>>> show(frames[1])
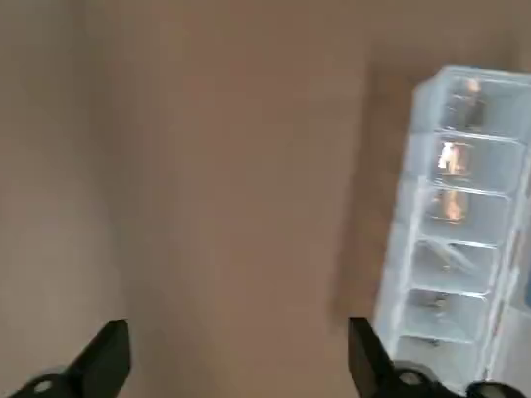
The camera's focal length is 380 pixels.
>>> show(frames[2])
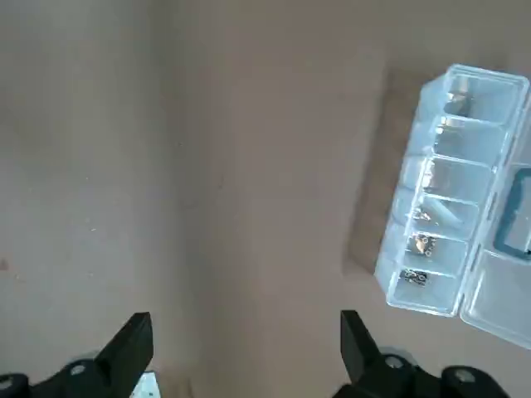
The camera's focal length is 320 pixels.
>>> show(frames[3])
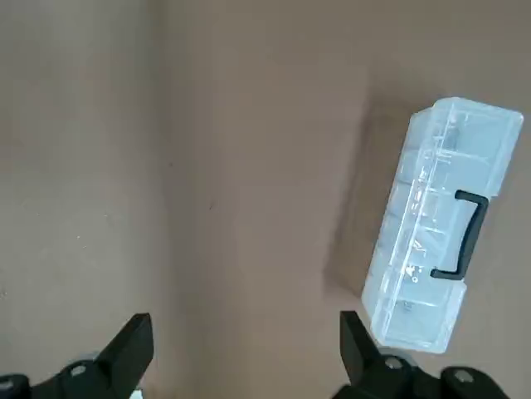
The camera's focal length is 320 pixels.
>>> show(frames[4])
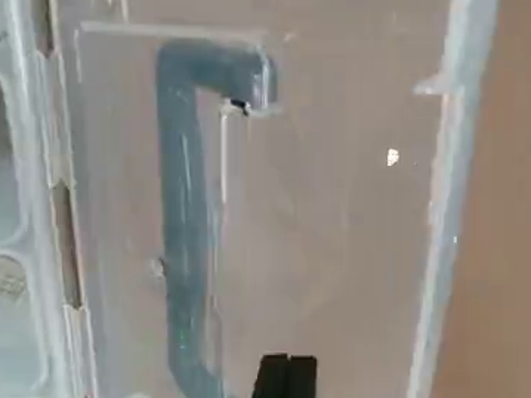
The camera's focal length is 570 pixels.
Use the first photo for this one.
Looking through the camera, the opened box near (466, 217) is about forty-five centimetres away.
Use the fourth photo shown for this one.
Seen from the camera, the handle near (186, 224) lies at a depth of twenty-five centimetres.
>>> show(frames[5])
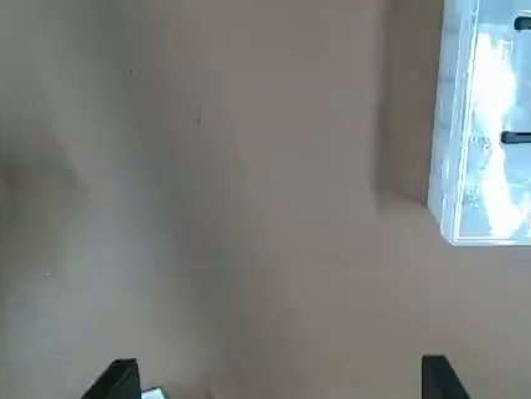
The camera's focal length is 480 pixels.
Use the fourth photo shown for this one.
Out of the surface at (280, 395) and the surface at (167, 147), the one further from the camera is the surface at (167, 147).
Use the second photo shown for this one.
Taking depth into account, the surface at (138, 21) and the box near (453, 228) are fifty-nine centimetres apart.
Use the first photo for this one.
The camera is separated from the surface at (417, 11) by forty-five centimetres.
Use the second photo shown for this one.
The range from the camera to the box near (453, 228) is forty-seven centimetres.
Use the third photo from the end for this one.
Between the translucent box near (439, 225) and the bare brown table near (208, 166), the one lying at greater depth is the bare brown table.
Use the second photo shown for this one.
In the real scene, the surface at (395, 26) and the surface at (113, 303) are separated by seventy centimetres, point to point.
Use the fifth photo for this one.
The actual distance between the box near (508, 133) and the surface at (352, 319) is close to thirty-four centimetres.
